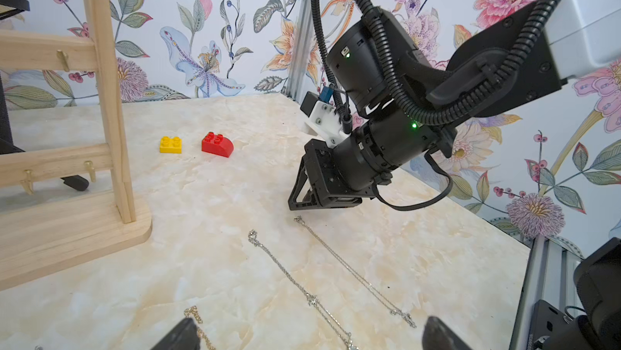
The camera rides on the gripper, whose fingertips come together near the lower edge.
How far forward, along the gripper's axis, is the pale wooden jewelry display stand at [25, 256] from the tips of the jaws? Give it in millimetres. Roughly 121 mm.
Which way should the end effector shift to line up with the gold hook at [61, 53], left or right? I'd say left.
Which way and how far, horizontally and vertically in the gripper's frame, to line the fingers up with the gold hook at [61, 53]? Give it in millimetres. To center the gold hook at [61, 53] on the tool axis, the gripper moves 189 mm left and 83 mm up.
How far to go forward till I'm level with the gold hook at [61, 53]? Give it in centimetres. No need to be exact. Around 16 cm forward.
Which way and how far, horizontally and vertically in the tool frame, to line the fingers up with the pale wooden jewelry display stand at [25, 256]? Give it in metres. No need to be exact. The sideways and vertical offset from the gripper's axis to the pale wooden jewelry display stand at [25, 256] is 0.26 m left and 0.07 m down.
